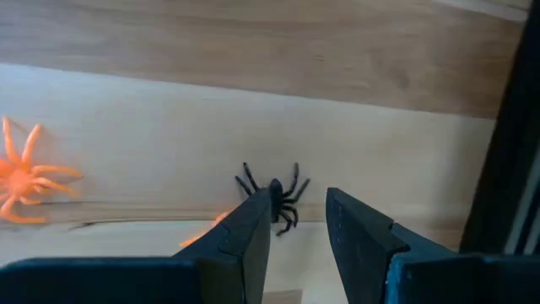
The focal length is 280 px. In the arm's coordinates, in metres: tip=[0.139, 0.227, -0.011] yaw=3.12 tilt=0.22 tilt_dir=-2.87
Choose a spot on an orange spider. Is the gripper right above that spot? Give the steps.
Orange spider: pixel (25, 172)
Spot straight below the gripper: (298, 195)
Offset right in the picture ≈ -0.092 m
Offset up in the picture ≈ 0.017 m
Picture right, in the arm's axes = (cos(yaw), sin(yaw)) = (cos(3.12), sin(3.12)) = (-1.000, 0.022)
Picture up, in the arm's axes = (-sin(yaw), cos(yaw)) = (-0.022, -1.000)
Move = offset right * picture right + offset up * picture up = -0.092 * (-1.000, 0.022) + 0.017 * (-0.022, -1.000) = (0.092, -0.019) m
Target = tip + move = (0.139, 0.227) + (0.092, -0.019) = (0.231, 0.208) m
Length of the move = sqrt(0.092^2 + (-0.019)^2) = 0.094 m
Lined up (within 0.02 m)? 0.094 >= 0.02, so no
